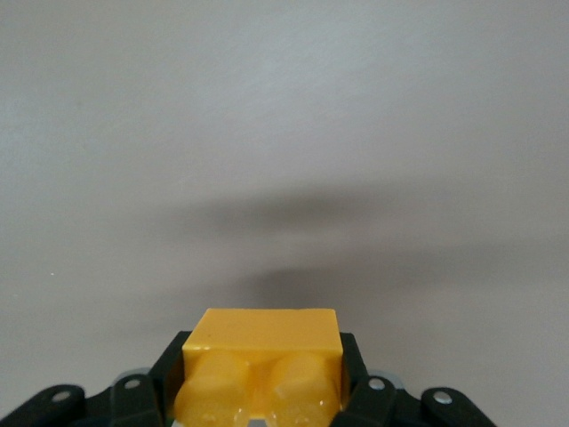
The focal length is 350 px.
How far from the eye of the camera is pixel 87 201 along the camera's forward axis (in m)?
0.276

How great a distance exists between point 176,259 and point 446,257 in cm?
22.0

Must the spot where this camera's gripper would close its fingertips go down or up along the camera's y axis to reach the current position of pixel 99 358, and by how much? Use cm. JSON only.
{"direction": "down", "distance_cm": 6.6}

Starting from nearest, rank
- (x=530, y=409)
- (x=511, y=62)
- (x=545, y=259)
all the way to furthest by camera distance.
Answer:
(x=511, y=62) < (x=545, y=259) < (x=530, y=409)

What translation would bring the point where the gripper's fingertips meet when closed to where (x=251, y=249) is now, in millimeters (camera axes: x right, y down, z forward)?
(-19, -36, 116)

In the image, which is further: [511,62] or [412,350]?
[412,350]

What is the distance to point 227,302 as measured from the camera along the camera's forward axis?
0.292 meters

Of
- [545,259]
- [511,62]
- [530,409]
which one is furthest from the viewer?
[530,409]

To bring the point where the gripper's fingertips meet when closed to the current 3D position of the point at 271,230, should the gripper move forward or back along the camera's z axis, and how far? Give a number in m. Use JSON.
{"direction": "forward", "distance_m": 0.111}

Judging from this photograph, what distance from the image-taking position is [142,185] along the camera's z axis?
272 millimetres

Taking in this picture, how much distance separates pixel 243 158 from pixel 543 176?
227 mm

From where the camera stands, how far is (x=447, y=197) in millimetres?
264

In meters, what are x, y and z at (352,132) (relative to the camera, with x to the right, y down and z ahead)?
(0.048, -0.063, 0.255)

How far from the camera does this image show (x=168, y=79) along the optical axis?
252 mm

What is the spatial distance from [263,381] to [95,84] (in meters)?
0.244

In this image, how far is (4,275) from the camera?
295 mm

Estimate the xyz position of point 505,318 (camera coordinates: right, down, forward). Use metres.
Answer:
(0.182, 0.085, 0.285)

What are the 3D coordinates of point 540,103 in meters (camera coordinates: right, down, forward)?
(0.182, -0.082, 0.245)

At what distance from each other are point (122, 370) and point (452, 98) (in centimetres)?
35.8

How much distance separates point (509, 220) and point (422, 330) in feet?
0.371

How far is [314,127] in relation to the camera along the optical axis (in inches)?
10.07

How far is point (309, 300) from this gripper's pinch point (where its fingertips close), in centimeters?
12.8

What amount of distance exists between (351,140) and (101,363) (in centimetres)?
29.5

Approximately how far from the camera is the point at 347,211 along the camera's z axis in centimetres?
27.0

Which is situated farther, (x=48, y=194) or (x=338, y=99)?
(x=48, y=194)

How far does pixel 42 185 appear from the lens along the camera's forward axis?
0.275 m
